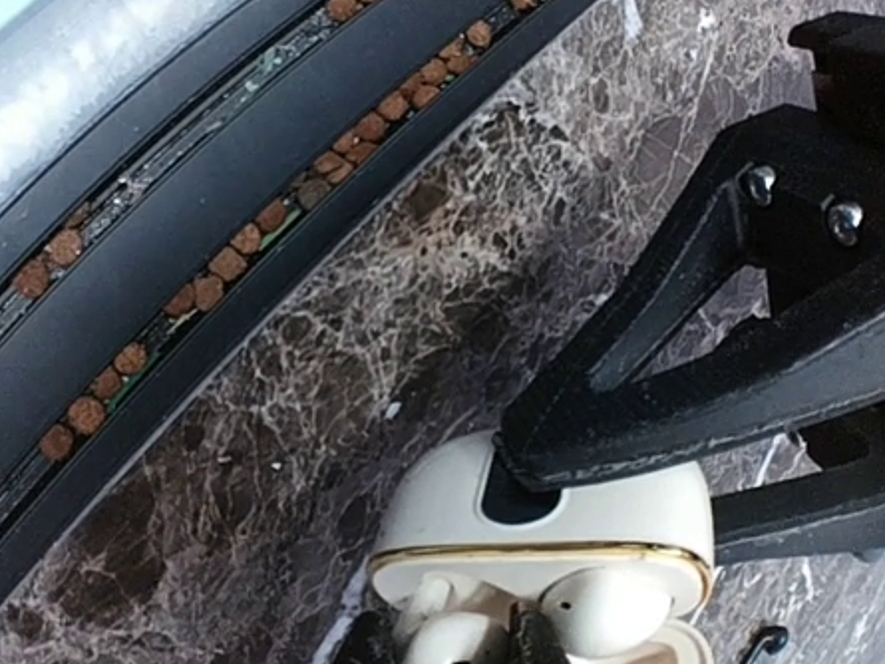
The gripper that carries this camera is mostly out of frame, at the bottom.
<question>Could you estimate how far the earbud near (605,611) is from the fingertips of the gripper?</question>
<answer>Looks like 2.6 centimeters.</answer>
